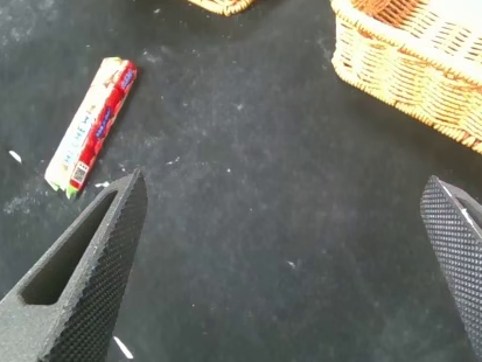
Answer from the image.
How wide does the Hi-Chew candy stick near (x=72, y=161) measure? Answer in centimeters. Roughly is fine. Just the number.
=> 3
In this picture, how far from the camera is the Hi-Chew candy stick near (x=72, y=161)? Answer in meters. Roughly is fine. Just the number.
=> 0.32
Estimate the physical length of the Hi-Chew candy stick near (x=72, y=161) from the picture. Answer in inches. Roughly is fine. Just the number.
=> 5
